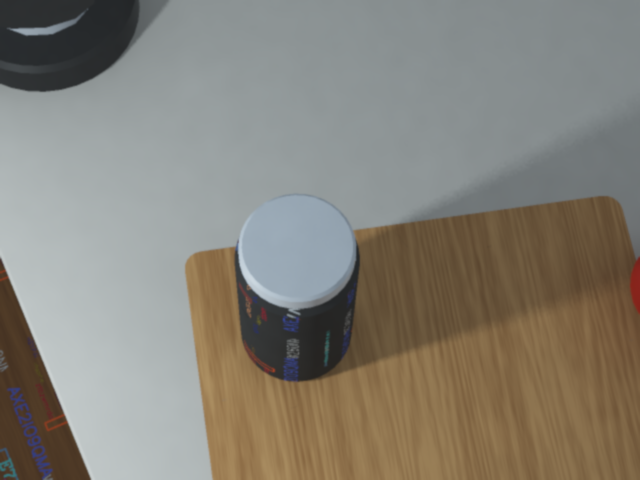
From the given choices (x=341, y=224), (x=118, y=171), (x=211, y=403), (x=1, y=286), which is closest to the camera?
(x=341, y=224)

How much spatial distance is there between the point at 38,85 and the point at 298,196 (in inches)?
11.06

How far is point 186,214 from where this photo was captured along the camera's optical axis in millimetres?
1031

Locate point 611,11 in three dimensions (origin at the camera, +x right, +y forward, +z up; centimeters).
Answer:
(22.3, 110.5, 17.5)

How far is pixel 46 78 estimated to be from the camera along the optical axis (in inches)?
41.19

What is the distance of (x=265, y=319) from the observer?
87.8 cm

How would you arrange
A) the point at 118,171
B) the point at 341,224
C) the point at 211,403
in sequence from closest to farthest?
1. the point at 341,224
2. the point at 211,403
3. the point at 118,171

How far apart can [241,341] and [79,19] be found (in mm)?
268

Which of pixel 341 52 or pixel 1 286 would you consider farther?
pixel 1 286

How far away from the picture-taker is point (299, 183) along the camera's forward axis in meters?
1.042

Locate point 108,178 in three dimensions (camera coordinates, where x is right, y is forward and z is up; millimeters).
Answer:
(-153, 1041, 44)

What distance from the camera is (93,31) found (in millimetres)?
1048

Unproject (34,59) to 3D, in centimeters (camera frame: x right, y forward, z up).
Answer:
(-20.6, 103.8, 13.0)

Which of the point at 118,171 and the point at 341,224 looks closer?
the point at 341,224

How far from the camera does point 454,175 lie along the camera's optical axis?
1.047 m

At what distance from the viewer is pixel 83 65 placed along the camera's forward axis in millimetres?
1046

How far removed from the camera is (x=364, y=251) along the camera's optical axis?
40.20 inches

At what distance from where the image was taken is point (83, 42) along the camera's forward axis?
1.045 meters

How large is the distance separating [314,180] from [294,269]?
0.663ft

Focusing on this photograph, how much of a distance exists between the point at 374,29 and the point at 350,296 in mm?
290

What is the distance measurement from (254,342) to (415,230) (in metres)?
0.161
